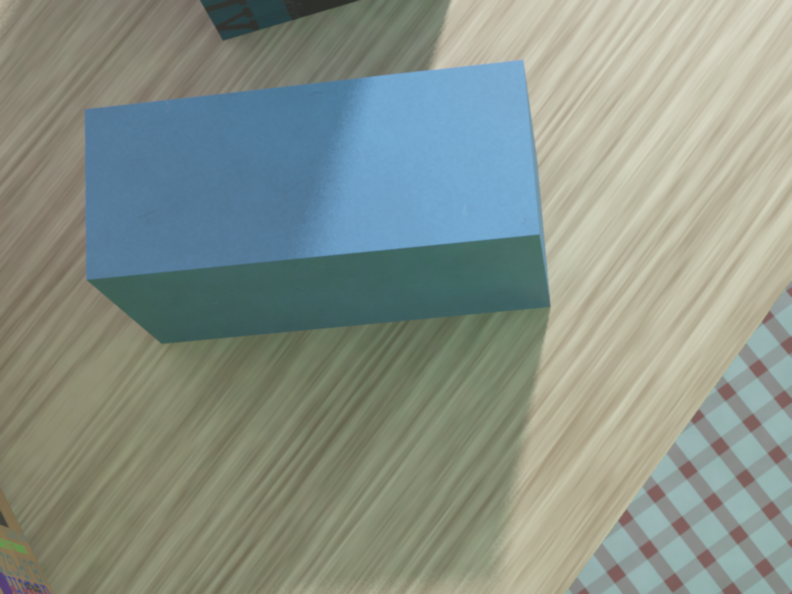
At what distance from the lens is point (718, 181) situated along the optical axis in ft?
1.204

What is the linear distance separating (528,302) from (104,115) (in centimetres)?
10.4

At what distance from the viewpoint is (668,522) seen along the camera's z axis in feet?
3.624

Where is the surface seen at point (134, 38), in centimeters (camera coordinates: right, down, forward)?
(-6.6, -6.5, 39.8)

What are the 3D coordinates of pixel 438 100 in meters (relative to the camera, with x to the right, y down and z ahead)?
(0.009, -0.040, 0.322)

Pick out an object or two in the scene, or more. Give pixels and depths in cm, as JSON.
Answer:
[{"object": "block", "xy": [318, 204], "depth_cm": 31.9}]

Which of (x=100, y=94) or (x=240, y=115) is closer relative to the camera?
(x=240, y=115)

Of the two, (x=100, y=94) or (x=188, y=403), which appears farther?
(x=100, y=94)

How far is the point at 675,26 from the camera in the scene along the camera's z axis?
0.379 metres

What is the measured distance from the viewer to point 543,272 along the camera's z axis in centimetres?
33.7

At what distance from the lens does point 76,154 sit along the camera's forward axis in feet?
1.283

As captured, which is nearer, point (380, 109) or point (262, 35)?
point (380, 109)

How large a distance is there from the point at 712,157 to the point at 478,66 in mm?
75

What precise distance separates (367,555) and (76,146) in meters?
0.126

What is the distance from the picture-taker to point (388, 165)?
1.048 ft

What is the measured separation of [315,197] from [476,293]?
4.9 cm

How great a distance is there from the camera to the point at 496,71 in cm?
32.2

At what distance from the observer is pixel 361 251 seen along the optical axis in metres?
0.315
